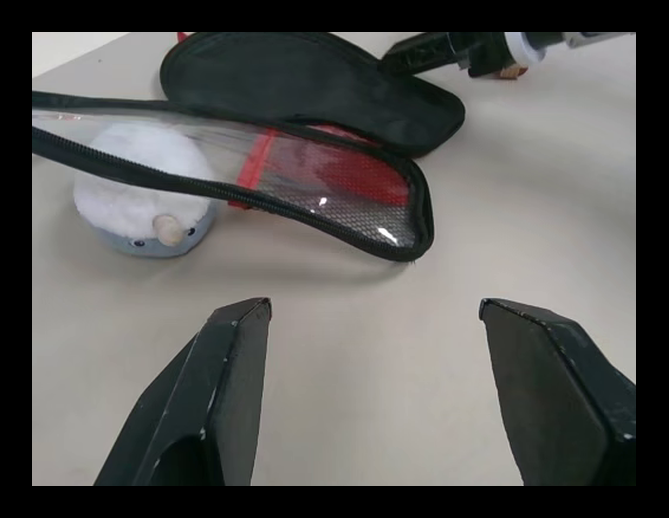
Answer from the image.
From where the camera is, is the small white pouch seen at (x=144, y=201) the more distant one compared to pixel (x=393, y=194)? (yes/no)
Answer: No
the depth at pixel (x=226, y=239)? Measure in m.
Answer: Estimated at 0.282 meters.
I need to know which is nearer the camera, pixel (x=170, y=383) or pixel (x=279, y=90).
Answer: Pixel (x=170, y=383), it seems.
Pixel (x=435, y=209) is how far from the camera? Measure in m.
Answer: 0.303 meters, roughly.
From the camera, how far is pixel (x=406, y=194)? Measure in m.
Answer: Its depth is about 0.295 meters.
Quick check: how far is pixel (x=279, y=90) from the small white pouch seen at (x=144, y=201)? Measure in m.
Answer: That's roughly 0.165 meters.
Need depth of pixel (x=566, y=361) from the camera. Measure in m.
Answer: 0.067 meters or so.
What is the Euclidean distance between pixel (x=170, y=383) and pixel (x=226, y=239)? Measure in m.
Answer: Best guess: 0.223 meters.
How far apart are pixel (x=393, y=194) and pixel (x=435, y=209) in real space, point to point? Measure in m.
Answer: Roughly 0.031 meters in a straight line.
